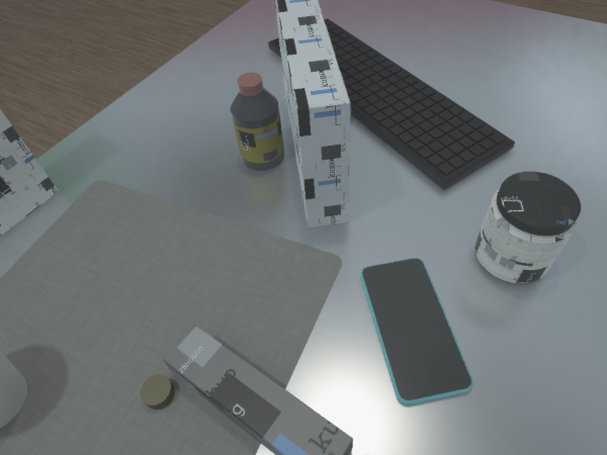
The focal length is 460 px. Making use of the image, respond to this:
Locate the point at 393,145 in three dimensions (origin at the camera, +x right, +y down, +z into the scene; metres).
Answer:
(0.124, -0.114, 0.632)

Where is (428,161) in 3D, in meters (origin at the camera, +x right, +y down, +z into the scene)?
(0.164, -0.087, 0.597)

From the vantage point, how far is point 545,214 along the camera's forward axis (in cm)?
42.7

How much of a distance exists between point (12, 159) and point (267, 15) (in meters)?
0.550

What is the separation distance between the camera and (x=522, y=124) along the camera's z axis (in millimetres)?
652

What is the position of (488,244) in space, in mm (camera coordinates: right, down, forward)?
(195, 17, 481)

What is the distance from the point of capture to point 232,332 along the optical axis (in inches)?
19.02

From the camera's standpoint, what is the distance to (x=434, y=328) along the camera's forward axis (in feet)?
1.517

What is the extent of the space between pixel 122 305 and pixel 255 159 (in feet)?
0.801

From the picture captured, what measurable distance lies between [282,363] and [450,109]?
43.2 cm

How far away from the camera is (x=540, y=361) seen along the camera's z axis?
1.453 feet

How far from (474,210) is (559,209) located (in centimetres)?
13.6

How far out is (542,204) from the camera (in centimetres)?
43.4

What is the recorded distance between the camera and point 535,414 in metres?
0.414

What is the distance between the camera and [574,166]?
59.6cm

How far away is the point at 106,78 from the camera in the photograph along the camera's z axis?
2265mm

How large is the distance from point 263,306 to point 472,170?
324 mm

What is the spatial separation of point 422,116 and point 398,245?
0.222 meters
